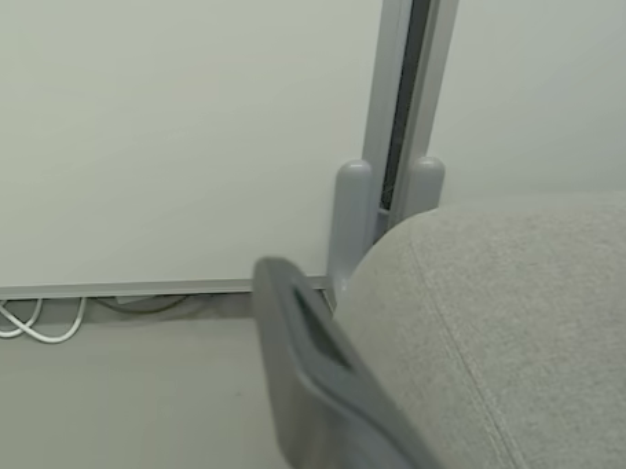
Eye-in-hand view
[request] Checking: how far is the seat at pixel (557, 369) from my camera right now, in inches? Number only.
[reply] 14.5
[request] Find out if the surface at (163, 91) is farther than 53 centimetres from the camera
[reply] yes
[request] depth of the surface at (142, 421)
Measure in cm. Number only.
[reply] 74.8
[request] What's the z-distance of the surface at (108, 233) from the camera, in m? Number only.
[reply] 0.789
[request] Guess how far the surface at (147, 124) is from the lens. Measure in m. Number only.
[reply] 0.727
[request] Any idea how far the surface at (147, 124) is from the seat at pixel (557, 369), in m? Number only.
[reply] 0.500
